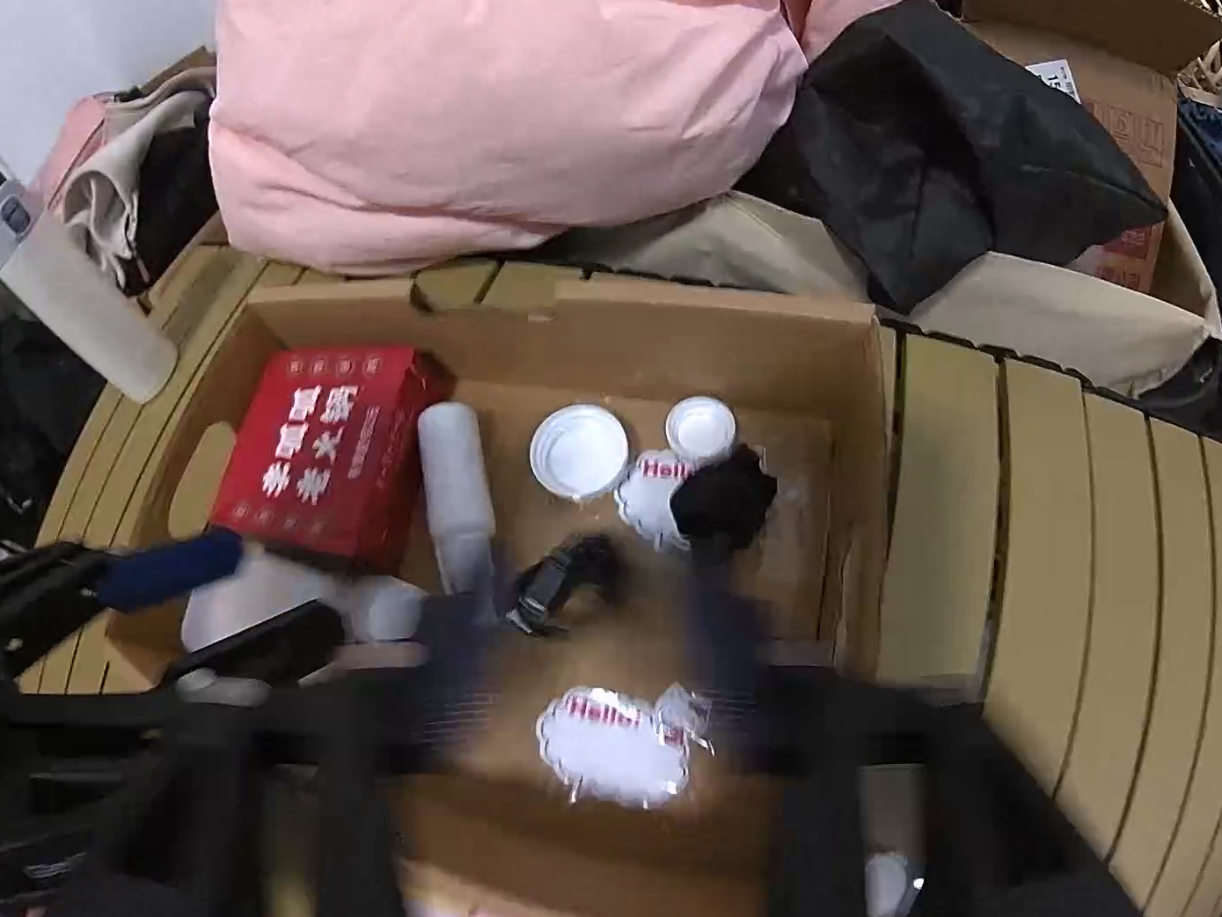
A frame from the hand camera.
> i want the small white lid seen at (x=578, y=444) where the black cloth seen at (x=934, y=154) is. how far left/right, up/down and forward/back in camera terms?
right: 181 millimeters, up: 145 millimeters and back: 12 millimeters
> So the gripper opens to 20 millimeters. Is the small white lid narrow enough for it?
no
